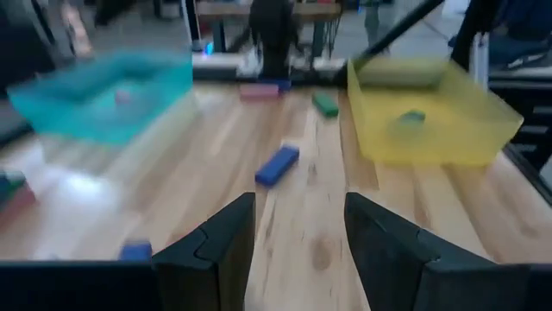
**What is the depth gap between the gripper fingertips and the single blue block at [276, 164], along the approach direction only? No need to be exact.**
About 23cm.

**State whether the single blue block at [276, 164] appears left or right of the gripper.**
Left.

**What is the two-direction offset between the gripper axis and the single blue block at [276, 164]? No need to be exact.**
Left 1cm, down 7cm.

